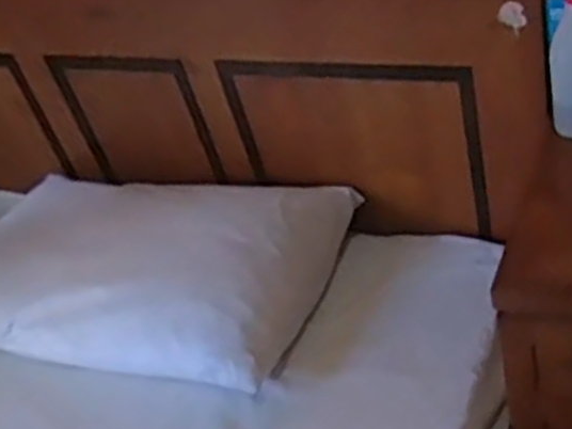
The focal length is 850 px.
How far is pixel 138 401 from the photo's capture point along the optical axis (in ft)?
3.81

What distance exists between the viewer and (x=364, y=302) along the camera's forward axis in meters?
1.23

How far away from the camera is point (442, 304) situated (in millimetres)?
1190

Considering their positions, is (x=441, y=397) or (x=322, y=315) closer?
(x=441, y=397)

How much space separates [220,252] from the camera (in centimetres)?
121.5

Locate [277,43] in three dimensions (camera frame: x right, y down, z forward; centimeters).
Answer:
(-0.1, -22.7, 123.0)

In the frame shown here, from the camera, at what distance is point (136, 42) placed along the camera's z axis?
4.413 feet

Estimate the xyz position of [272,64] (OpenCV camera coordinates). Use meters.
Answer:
(-0.008, -0.203, 1.257)

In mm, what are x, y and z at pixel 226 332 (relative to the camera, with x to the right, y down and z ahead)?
(-69, 151, 1127)

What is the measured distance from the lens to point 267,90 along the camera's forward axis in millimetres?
1288

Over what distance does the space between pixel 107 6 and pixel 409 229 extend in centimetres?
51.5

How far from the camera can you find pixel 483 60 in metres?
1.10

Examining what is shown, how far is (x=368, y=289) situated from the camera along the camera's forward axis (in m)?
1.25

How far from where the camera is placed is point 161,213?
1.35 metres

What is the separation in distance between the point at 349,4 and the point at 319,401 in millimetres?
507

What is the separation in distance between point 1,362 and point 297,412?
474mm

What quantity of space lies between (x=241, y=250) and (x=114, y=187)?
33.8 cm

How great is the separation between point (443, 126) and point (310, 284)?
29.0 cm

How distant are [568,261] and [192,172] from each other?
29.88 inches
